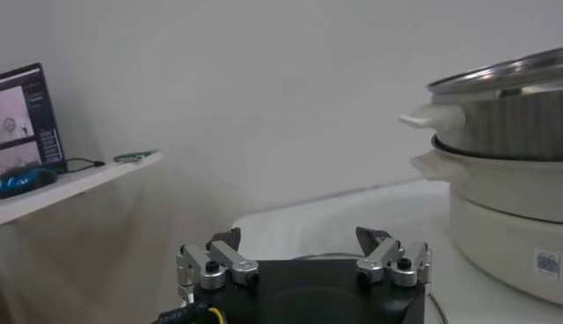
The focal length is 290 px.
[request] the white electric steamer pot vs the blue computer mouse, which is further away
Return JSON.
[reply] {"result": "blue computer mouse"}
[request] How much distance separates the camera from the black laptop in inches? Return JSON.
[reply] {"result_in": 26.1}
